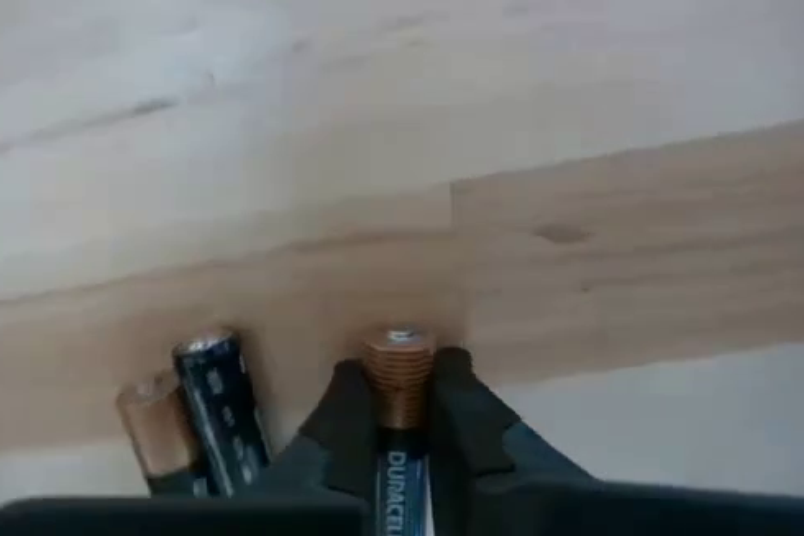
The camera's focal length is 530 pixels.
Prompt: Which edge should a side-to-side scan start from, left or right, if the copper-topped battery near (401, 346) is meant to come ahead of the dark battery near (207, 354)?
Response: Right.

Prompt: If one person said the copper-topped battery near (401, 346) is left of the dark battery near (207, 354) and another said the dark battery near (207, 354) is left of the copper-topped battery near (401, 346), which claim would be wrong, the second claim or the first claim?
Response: The first claim.

